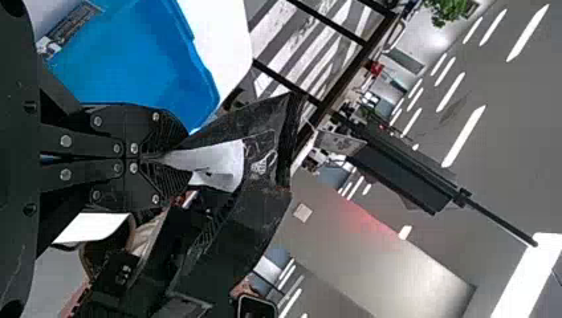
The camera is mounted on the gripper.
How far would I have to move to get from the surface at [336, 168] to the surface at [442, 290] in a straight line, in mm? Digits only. 7595
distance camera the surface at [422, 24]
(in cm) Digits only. 828.5
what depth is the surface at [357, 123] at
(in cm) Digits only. 192.5
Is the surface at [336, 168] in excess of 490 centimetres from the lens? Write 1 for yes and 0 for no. 1
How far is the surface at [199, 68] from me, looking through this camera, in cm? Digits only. 47.6
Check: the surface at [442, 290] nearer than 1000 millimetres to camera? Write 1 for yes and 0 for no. 0
